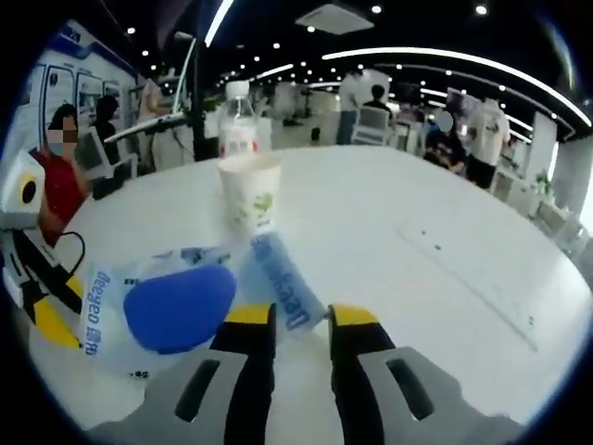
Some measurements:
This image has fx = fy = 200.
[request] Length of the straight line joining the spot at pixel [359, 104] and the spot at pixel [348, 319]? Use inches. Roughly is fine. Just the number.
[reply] 135
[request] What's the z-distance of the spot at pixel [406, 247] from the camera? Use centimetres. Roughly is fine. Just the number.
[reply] 21
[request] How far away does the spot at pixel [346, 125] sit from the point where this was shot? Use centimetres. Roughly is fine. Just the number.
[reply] 296
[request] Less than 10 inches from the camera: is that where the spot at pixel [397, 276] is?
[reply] Yep.
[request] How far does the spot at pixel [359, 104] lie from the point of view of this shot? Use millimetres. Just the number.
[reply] 2759
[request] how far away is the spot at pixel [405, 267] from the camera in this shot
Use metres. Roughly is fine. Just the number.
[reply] 0.19
